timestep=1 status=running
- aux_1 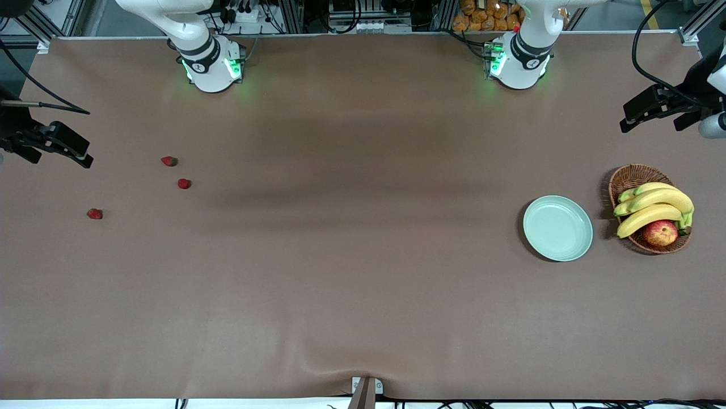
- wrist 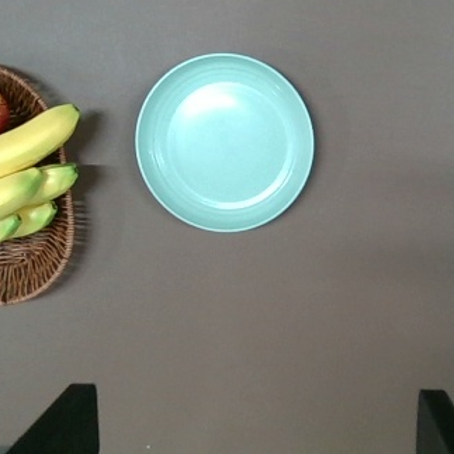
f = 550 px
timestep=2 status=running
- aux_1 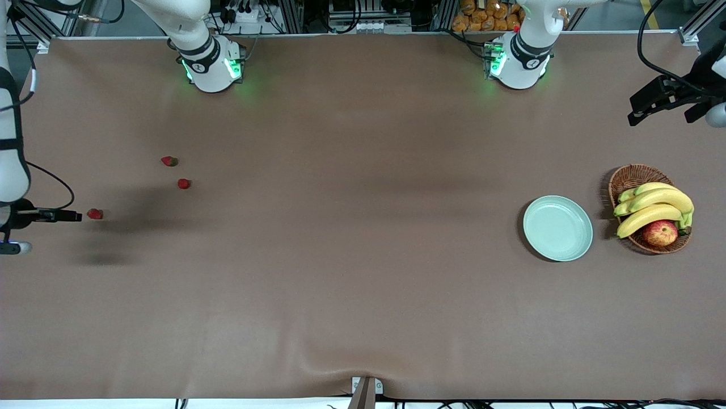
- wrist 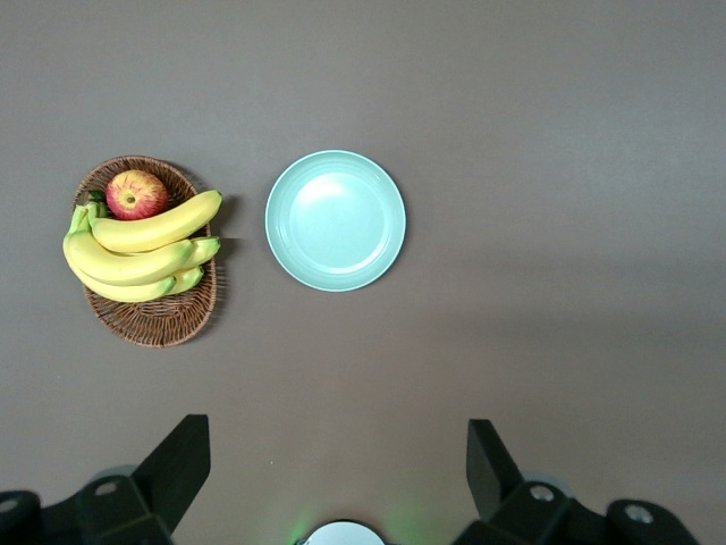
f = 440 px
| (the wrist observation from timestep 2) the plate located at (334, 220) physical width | 7.8 inches |
